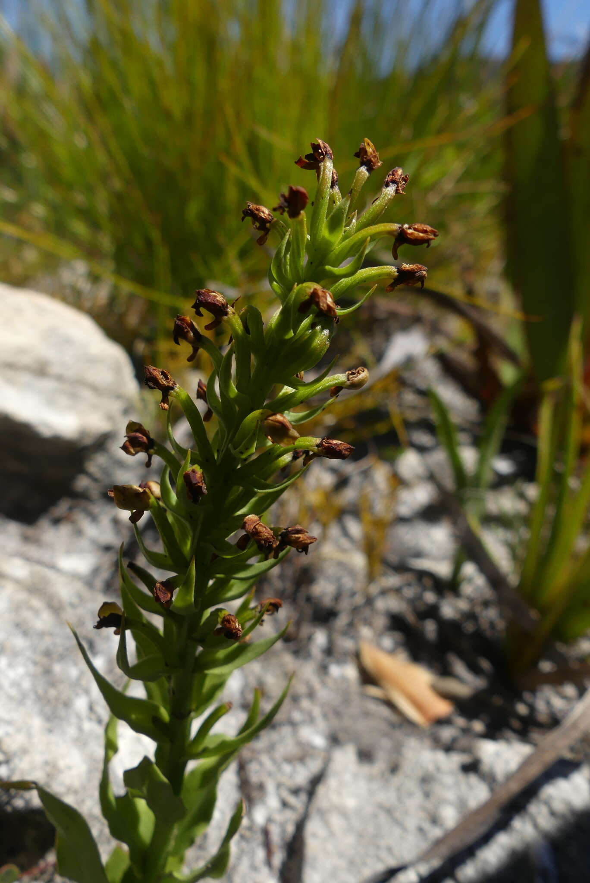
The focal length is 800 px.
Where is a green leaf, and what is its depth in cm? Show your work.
Location: (123, 806)
Edges: (111, 714), (141, 870)
Span in the image = √((141 − 111)² + (870 − 714)²) = 159 px
Real span ≈ 3.4 cm
Depth = focal length × real span ÷ span in the image = 800 × 3.4 ÷ 159 = 17.1 cm
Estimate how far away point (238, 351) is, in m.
0.139
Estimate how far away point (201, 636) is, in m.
0.153
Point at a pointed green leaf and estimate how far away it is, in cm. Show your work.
Location: (128, 704)
Edges: (70, 627), (165, 738)
Span in the image = √((165 − 70)² + (738 − 627)²) = 146 px
Real span ≈ 2.9 cm
Depth = focal length × real span ÷ span in the image = 800 × 2.9 ÷ 146 = 15.9 cm
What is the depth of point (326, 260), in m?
0.137
